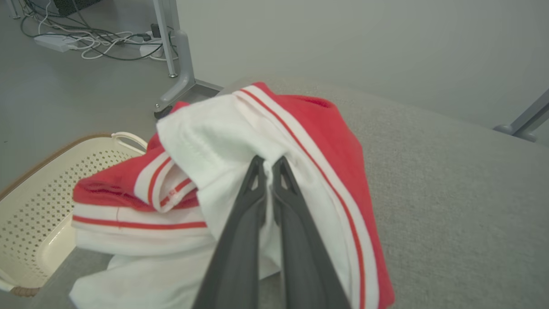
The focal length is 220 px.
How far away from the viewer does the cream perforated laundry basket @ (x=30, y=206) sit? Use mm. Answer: Roughly 418 millimetres
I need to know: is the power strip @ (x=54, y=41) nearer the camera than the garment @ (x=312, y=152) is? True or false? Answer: False
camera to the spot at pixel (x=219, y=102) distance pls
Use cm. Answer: Roughly 13.2 centimetres
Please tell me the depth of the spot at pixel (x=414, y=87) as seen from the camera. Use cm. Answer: Roughly 55.8 centimetres
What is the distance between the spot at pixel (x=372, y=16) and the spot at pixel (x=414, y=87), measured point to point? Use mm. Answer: Roughly 210 millimetres
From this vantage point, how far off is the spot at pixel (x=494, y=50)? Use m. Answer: Roughly 0.444 metres
